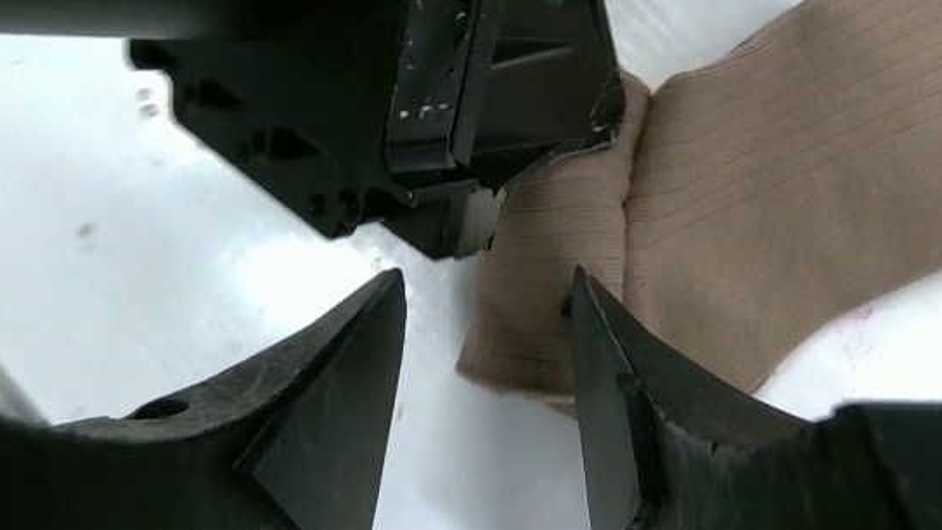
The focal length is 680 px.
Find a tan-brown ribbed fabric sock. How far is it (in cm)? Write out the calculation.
Pixel: (863, 148)
Endpoints: (720, 62), (855, 306)
Size in pixels = sqrt((855 - 720)**2 + (306 - 62)**2) = 279 px
Actual size ~ 7.3 cm
Distance from the camera = focal length * actual size / size in pixels = 680 * 7.3 / 279 = 17.8 cm
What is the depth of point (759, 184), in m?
0.18
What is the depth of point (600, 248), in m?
0.16
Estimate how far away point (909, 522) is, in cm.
3.0
